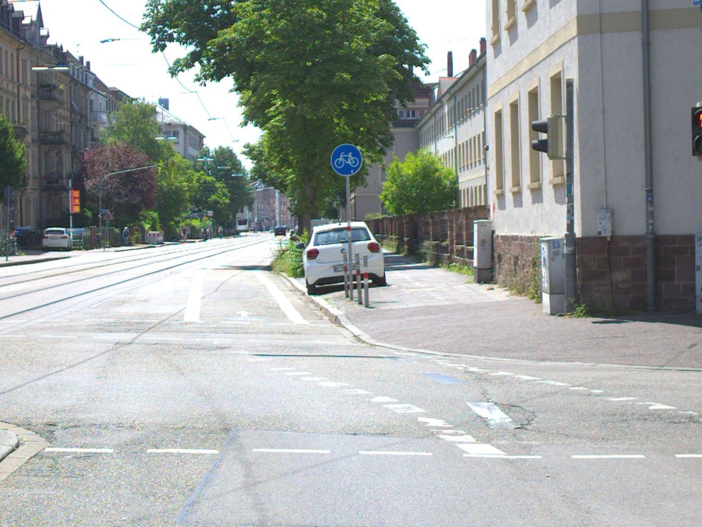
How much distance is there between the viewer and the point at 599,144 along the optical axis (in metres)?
23.3

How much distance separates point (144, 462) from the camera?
35.3ft

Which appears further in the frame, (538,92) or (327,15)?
(327,15)

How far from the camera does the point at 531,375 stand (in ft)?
55.6

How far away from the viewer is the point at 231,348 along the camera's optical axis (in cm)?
2071

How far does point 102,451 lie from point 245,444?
1.03 m

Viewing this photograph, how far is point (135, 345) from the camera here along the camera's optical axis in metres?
21.0

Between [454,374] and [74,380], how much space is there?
12.6 feet

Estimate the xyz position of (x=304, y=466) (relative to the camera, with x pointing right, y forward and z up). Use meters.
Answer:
(-0.29, 10.55, -1.27)

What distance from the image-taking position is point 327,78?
50831 mm

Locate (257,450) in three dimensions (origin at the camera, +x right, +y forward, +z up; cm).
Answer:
(-63, 1130, -125)

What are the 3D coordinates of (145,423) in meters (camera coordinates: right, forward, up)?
(-1.54, 12.64, -1.20)

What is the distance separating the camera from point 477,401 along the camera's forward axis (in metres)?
14.5

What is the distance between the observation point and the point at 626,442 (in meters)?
12.1

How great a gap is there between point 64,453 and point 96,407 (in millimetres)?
2556

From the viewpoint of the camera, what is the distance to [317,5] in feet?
170

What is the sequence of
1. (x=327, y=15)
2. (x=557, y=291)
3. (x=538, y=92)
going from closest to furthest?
(x=557, y=291), (x=538, y=92), (x=327, y=15)

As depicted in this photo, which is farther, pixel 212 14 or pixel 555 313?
pixel 212 14

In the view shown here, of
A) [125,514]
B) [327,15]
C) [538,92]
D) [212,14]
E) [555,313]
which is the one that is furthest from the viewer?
[212,14]

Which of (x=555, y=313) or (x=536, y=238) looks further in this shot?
(x=536, y=238)

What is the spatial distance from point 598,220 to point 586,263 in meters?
0.61

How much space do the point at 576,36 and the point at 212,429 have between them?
13.9 metres

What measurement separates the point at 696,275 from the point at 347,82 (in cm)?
2906
